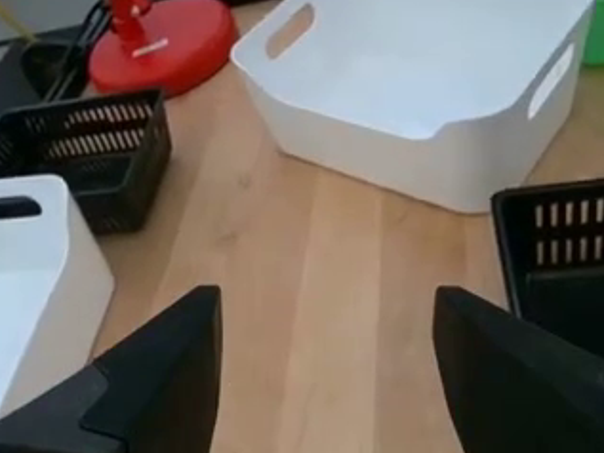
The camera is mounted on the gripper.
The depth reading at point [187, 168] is 18.5in.
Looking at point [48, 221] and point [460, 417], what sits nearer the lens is point [460, 417].
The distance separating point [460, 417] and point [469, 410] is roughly 0.2in.
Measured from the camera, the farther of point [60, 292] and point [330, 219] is point [330, 219].
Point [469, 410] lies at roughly 3.6in from the camera.
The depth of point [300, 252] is 15.2in.
